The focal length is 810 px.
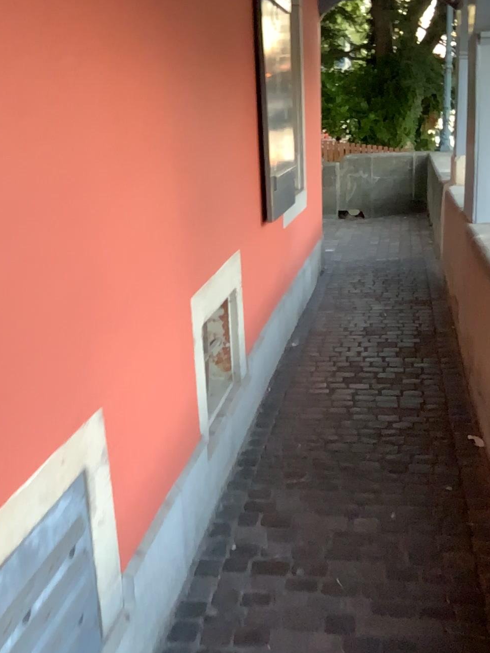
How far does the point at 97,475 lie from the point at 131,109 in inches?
37.5

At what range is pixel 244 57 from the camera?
373 centimetres

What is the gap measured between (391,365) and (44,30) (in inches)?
123

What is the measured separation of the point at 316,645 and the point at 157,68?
167cm

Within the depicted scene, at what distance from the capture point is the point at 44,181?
60.8 inches

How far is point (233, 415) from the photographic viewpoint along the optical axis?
344cm

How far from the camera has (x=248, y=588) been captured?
7.86 ft

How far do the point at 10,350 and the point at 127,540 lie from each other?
30.4 inches

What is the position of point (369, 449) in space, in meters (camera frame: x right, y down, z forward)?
(0.52, 0.51, 3.35)

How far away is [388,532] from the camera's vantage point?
8.73 ft

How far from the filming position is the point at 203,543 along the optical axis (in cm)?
265

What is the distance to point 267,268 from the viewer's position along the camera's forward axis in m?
4.42

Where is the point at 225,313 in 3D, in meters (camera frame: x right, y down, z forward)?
(-0.08, -0.05, 3.30)

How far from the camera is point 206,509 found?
2772 millimetres

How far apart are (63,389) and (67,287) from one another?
0.21m

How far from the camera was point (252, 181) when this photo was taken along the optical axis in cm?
398

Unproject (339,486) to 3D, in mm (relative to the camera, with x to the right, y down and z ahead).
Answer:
(355, 606, 3027)

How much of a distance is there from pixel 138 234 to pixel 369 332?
10.1 feet
